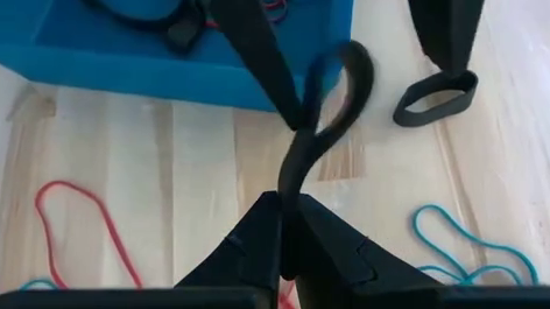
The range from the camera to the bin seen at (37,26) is 29cm.
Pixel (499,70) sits 27cm from the camera.
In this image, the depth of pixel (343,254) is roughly 7cm.
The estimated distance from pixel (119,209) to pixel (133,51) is 12cm.
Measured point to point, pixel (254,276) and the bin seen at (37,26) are 32cm apart.
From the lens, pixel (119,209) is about 25cm away.
